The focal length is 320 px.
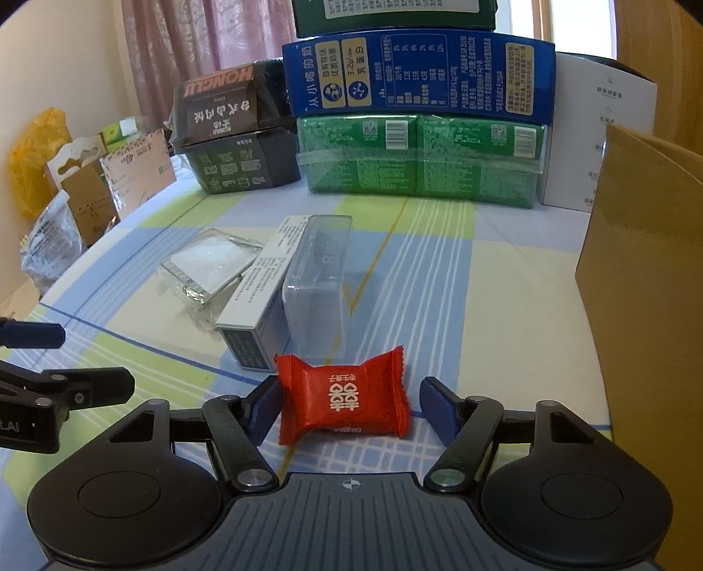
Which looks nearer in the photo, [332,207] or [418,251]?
[418,251]

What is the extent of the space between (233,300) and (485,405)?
0.14m

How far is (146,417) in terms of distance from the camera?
0.07 metres

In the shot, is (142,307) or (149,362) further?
(142,307)

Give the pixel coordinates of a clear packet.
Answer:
[206, 268]

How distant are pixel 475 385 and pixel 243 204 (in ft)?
1.11

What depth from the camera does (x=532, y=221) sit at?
286mm

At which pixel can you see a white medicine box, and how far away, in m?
(259, 290), 0.185 m

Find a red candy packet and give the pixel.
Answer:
(345,401)

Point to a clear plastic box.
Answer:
[321,285]

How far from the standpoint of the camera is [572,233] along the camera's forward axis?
26.6 cm

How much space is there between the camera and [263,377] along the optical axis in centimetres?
18.7

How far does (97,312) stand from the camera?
25.3cm

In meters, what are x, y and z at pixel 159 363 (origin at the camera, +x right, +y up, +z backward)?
(-0.134, -0.041, -0.200)

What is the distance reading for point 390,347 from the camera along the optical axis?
7.62 inches

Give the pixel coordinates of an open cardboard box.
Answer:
(650,264)

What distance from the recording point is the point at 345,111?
0.984ft

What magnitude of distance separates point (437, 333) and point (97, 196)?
3.677 ft

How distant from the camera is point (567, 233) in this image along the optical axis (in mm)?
266

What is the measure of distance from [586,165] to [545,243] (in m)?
0.12

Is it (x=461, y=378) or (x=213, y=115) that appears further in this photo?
(x=213, y=115)

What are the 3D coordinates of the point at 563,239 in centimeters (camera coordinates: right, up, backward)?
(20.0, 6.1, -25.9)
